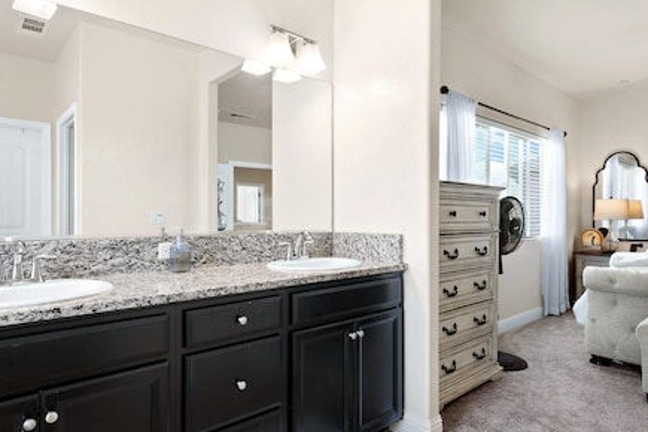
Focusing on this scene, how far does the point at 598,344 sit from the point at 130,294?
3375 millimetres

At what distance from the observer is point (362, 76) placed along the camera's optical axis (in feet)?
8.09

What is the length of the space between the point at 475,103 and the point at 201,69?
2.49m

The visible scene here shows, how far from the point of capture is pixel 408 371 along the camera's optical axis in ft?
7.38

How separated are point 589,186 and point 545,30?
117 inches

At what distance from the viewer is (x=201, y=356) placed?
1.47m

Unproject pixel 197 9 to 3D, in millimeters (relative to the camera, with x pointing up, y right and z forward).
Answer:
(1010, -624, 2054)

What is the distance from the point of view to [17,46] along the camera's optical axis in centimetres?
161

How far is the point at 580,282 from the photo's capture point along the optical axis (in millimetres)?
5409

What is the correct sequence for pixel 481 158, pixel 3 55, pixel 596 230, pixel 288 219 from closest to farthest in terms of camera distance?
pixel 3 55 < pixel 288 219 < pixel 481 158 < pixel 596 230

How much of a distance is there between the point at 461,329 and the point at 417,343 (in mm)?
621

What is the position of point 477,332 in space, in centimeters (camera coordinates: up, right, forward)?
(-79, 103, 285)

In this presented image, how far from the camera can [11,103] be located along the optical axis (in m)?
1.59

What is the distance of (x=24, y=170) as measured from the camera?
63.6 inches

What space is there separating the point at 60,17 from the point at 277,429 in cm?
189

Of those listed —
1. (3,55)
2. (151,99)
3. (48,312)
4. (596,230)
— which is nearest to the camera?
(48,312)

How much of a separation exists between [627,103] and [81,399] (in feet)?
21.5

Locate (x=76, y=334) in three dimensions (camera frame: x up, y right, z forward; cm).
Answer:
(-34, -72, 119)

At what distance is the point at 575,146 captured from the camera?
5678 mm

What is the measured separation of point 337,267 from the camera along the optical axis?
6.81 feet

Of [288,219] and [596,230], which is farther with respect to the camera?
[596,230]

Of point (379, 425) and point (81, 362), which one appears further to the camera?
point (379, 425)

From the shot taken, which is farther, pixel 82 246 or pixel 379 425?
pixel 379 425
